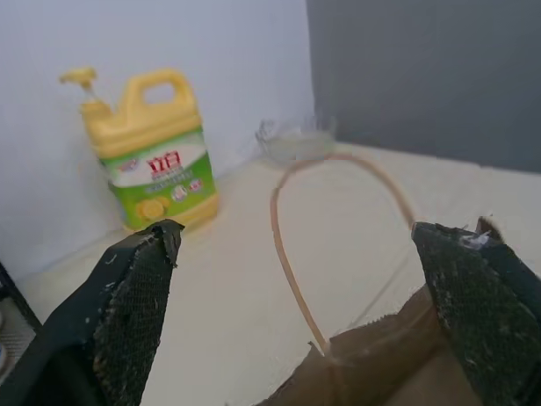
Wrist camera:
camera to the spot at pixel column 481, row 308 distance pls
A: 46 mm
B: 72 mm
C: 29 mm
B: 72 mm

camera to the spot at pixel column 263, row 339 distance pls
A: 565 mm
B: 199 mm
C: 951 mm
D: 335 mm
D: 335 mm

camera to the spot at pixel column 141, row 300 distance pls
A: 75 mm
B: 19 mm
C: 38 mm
A: 75 mm

